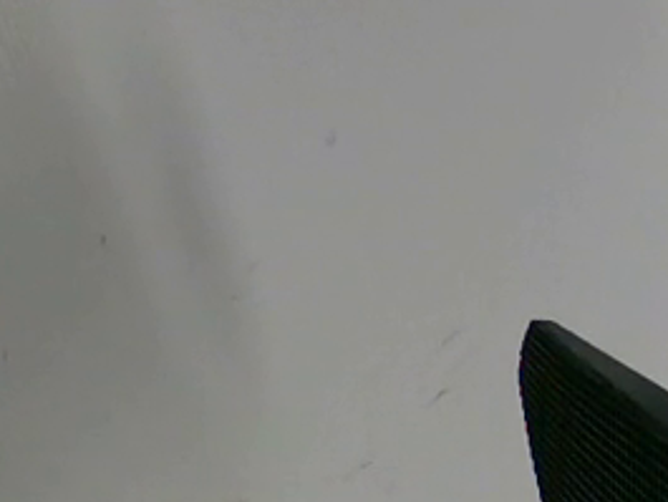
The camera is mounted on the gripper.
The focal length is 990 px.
the surface at column 510, row 119 camera depth: 0.50 metres
depth reading for the surface at column 644, row 329: 0.58 metres
measured distance the surface at column 510, row 119 to the surface at column 318, row 407: 0.17 metres
farther of the surface at column 553, row 102 and the surface at column 318, row 407: the surface at column 553, row 102
the surface at column 354, row 218 ↔ the surface at column 34, row 435 distance: 0.17 metres
